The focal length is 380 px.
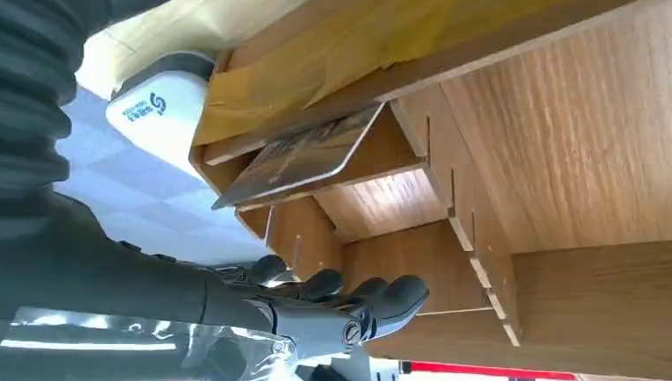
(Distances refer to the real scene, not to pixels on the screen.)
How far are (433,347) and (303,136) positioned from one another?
0.514 feet

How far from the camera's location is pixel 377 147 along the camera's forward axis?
14.6cm

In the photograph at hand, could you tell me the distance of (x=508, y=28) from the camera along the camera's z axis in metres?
0.106

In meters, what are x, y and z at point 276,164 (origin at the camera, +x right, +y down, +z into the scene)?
(-0.020, -0.009, 0.125)

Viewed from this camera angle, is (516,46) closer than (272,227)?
Yes

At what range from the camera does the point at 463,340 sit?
215 mm

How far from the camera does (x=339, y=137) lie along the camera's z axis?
11.5 cm

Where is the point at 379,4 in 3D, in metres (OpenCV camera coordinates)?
(0.016, -0.070, 0.144)

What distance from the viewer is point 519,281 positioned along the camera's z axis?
21.1cm

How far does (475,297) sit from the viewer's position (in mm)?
187

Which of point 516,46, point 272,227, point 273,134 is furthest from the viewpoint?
point 272,227

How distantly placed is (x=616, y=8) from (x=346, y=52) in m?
0.081

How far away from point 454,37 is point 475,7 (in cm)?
1.2

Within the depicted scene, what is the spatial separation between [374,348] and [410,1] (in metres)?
0.200

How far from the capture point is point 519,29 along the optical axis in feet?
0.337

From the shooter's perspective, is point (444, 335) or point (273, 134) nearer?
point (273, 134)

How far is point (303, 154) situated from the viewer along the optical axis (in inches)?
4.72

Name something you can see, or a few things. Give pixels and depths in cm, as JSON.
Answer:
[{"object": "card", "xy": [299, 159], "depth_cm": 11.7}]
